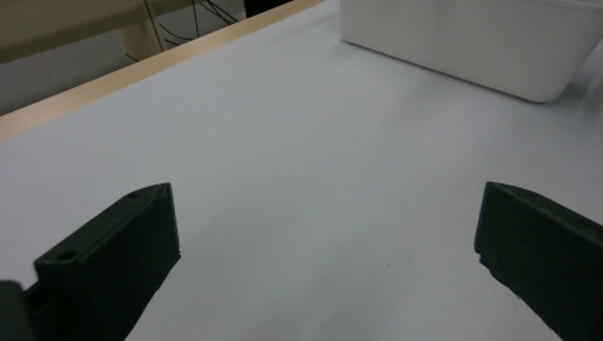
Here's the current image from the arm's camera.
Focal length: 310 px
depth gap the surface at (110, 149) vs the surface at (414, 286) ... 94 mm
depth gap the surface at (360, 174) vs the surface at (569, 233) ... 192 mm
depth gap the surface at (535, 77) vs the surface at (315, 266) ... 92 mm
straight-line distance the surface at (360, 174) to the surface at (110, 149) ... 228 mm
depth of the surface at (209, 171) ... 261 mm
